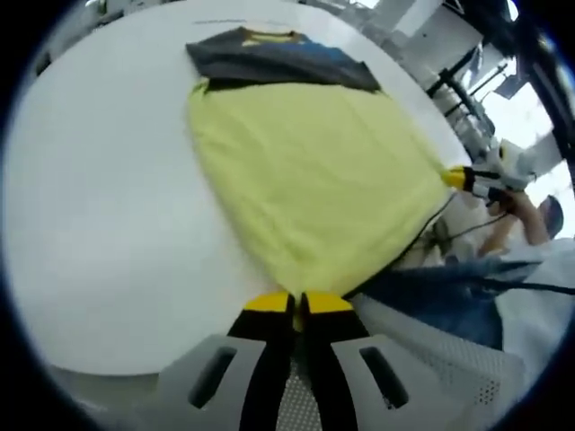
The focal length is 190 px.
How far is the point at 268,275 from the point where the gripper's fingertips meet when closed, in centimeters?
1.8

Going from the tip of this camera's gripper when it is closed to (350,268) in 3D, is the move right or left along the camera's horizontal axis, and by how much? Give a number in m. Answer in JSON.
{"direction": "right", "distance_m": 0.046}

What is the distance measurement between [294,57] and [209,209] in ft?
0.891

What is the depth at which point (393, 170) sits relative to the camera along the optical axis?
216mm

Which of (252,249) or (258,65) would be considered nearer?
(252,249)

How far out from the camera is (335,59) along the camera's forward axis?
0.279 m

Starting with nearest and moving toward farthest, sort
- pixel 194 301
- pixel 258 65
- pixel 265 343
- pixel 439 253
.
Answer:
pixel 265 343 → pixel 194 301 → pixel 258 65 → pixel 439 253

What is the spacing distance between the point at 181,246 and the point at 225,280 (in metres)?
0.040

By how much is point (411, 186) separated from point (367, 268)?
143 mm

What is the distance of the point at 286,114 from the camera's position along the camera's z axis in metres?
0.185

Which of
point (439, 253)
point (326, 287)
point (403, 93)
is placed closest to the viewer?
point (326, 287)

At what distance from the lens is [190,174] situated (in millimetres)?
132

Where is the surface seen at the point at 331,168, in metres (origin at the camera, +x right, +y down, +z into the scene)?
(0.034, -0.040, 0.178)

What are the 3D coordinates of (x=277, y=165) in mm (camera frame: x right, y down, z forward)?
(-16, -38, 159)

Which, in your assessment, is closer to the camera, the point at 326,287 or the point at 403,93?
the point at 326,287

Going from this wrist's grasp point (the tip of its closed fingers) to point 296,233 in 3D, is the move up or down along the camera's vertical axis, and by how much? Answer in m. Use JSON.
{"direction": "up", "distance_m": 0.033}

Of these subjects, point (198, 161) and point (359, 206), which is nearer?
point (198, 161)

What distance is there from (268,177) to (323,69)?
23.1 centimetres

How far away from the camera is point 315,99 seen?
0.213 m

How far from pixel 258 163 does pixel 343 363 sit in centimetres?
14.7

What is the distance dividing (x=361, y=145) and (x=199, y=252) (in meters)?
0.202

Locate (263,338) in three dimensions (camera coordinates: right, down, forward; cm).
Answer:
(-1.3, 5.4, 6.6)

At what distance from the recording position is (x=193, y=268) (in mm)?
113

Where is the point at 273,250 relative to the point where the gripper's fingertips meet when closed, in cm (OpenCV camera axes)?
(-1.3, -2.2, 0.7)

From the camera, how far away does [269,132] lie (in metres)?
0.169

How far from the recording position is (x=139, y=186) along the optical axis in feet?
0.375

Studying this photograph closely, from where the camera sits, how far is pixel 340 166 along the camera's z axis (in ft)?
0.603
